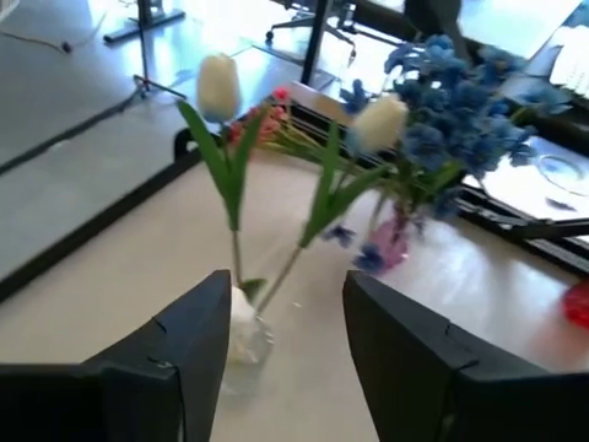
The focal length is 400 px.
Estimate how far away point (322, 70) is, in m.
2.470
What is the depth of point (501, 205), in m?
0.666
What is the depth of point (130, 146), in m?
1.982
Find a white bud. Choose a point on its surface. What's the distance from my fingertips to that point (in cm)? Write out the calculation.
Where the fingertips would meet: pixel (286, 294), depth ≈ 11.0 cm
White bud: pixel (216, 80), depth ≈ 26.7 cm
Ahead = object depth - fingertip depth = 26.7 - 11.0 = 15.7 cm
Right of the fingertips ≈ -3.2 cm
Down from the fingertips ≈ -11.6 cm
Total distance = √(ahead² + right² + down²) = √(15.7² + (-3.2)² + (-11.6)²) = 19.8 cm
